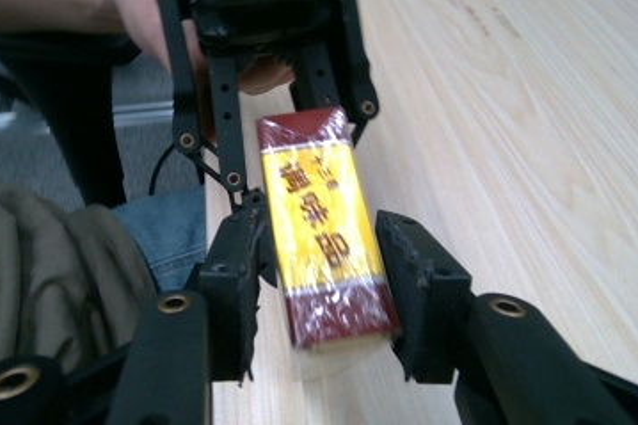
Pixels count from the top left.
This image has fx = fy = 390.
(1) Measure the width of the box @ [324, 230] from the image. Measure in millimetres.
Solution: Roughly 22 millimeters.
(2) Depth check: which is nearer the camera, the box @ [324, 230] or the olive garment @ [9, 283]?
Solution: the box
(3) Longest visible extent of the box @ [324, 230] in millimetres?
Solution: Approximately 58 millimeters.
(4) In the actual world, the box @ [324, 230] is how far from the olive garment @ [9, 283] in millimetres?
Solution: I'd say 247 millimeters.
